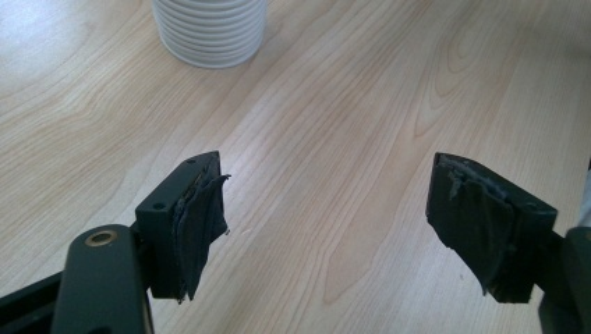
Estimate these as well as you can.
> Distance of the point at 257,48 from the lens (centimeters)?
21.3 centimeters.
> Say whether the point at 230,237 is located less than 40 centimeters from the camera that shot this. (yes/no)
Yes.
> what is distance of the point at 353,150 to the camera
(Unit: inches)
7.9 inches.
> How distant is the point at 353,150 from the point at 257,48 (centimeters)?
9.9 centimeters.
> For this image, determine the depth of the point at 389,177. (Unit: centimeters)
19.7 centimeters.
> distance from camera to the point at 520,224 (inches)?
2.7 inches.
